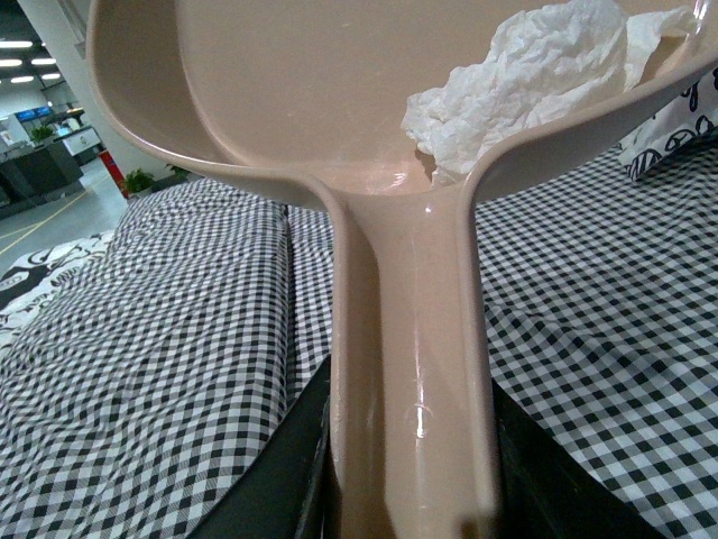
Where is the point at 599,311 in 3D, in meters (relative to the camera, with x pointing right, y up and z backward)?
(0.279, -0.041, -0.514)

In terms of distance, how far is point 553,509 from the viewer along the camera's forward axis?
0.067 m

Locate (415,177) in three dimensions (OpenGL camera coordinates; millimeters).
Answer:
(20, 34, -157)

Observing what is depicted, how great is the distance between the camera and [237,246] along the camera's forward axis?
860mm

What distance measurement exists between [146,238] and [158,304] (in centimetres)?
36.8

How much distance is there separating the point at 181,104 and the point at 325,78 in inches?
2.48

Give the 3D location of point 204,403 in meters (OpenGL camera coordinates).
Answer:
(-0.162, -0.135, -0.472)

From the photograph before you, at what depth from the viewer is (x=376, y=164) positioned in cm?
17.0

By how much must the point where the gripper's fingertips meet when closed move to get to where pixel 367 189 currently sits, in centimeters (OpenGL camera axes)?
(-0.6, 5.2, -6.0)

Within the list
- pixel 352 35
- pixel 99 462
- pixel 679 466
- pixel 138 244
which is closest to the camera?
pixel 352 35

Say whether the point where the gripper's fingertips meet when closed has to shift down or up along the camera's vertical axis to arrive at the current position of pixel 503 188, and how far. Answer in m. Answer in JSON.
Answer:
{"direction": "up", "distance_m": 0.043}

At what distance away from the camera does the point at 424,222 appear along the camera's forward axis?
0.103 metres

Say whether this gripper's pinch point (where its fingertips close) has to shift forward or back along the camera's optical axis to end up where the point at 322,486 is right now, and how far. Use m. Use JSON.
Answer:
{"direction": "back", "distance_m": 0.029}

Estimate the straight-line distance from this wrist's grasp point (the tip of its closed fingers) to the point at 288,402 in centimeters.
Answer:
47.3

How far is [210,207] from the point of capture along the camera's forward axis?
3.665 feet

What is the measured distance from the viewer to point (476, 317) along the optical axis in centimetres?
8.3

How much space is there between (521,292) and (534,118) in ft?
1.618

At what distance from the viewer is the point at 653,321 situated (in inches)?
18.71

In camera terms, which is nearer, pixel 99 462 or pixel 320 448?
pixel 320 448

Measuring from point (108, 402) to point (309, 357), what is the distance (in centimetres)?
25.0

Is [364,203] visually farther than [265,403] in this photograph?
No

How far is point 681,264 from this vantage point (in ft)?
1.764

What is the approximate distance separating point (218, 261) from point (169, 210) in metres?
0.443

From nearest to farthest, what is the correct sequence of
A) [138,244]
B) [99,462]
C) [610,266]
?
1. [99,462]
2. [610,266]
3. [138,244]

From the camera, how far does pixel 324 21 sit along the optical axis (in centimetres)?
19.1

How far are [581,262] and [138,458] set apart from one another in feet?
1.913

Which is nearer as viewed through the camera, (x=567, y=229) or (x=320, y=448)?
(x=320, y=448)
